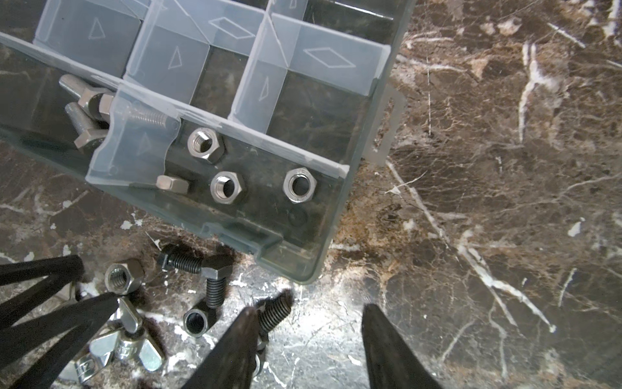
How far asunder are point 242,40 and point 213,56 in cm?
4.2

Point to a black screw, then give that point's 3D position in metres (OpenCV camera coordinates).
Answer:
[274, 314], at (-0.027, 0.084, 0.161)

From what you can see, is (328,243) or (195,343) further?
(195,343)

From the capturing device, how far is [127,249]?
0.625 ft

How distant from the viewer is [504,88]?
164 mm

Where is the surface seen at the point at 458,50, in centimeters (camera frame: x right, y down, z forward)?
(11.4, -10.3, 17.0)

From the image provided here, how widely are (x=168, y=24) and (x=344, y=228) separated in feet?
0.60

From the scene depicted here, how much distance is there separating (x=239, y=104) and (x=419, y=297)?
0.575ft

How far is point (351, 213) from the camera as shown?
0.17m

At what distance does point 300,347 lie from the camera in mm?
171

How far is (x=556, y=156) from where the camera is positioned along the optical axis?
0.16m

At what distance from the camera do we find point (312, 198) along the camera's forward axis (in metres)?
0.17

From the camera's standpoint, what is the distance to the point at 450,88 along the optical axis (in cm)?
16.9

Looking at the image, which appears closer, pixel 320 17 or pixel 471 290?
pixel 471 290

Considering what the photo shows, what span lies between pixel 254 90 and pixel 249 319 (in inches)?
4.66

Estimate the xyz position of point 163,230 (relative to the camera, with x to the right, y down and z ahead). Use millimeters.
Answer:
(-127, 31, 188)

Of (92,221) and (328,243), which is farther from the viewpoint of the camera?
(92,221)

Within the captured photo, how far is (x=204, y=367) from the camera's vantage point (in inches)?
2.47
